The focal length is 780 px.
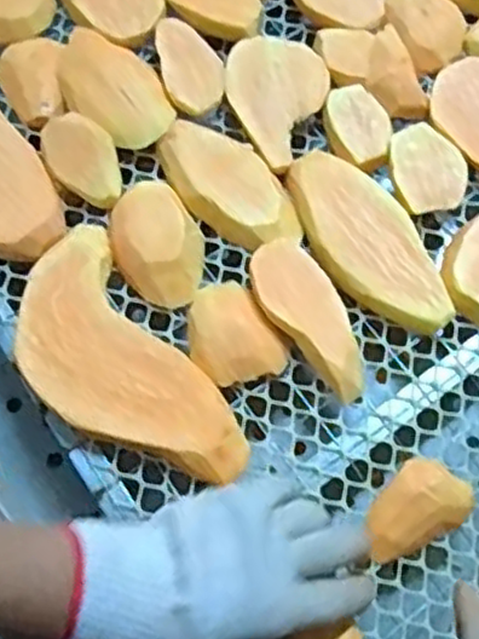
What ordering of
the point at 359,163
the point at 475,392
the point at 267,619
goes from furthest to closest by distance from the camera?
the point at 359,163, the point at 475,392, the point at 267,619

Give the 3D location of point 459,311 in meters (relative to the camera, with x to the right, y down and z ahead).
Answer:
(0.151, -0.006, 0.523)

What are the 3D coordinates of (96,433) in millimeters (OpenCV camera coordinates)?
(-88, 71, 496)

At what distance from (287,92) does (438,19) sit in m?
0.149

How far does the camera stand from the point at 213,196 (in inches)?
21.60

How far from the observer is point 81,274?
53.0cm

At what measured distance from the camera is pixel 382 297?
0.523 metres

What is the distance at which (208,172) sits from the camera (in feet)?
1.848

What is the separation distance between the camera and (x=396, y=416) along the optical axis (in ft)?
1.662

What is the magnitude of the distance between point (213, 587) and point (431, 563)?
0.536 feet

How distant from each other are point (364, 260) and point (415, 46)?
0.654 ft

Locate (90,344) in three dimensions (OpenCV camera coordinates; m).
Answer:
(-0.095, 0.015, 0.512)

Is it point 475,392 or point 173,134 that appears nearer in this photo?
point 475,392

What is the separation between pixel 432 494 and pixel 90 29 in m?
0.435

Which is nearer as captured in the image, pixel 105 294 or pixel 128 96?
pixel 105 294

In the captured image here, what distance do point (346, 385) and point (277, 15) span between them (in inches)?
12.93

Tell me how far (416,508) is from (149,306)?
22.2cm

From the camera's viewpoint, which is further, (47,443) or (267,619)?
(47,443)

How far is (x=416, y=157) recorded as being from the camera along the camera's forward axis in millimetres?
566

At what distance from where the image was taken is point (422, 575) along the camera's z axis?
19.05 inches

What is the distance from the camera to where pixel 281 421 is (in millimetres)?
511

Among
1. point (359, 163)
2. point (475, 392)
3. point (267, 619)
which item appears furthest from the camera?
point (359, 163)

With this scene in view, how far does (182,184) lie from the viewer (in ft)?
1.838
